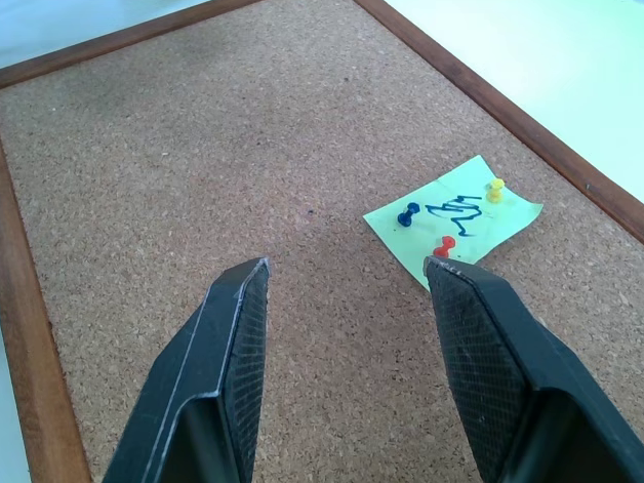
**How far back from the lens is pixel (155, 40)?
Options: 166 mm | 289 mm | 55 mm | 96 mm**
289 mm

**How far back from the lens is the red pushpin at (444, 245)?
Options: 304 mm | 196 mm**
196 mm

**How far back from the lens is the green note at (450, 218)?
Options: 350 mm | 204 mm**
204 mm

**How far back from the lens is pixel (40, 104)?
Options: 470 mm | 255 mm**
255 mm

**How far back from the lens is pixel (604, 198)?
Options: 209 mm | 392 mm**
209 mm

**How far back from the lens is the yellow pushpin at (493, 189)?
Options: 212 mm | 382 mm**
212 mm

